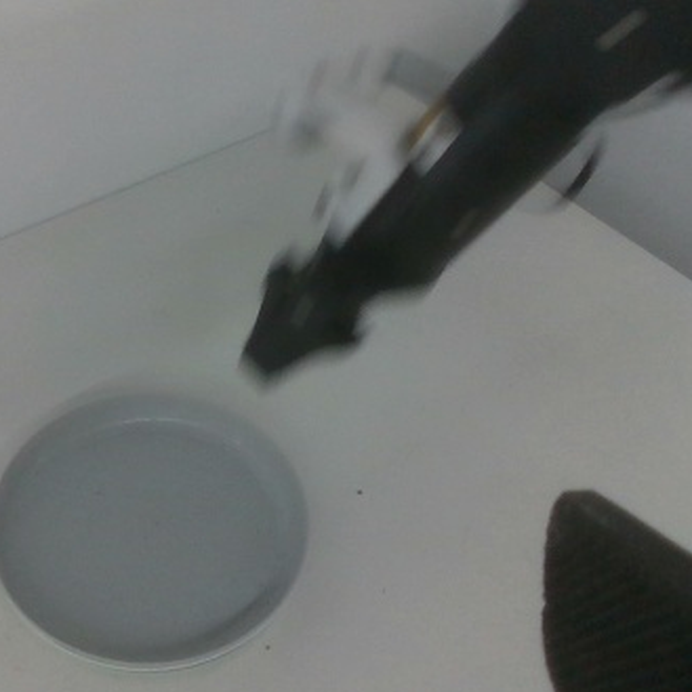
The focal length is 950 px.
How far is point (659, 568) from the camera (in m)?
0.095
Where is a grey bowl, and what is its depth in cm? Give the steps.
Position in the image: (150, 512)
Endpoints: (10, 462), (283, 599)
Size in the image = √((283 - 10)² + (599 - 462)²) = 305 px
Physical size ≈ 19.4 cm
Distance from the camera = focal length × physical size / size in the image = 950 × 19.4 / 305 = 60.4 cm
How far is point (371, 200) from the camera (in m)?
0.416
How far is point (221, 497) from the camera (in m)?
0.613
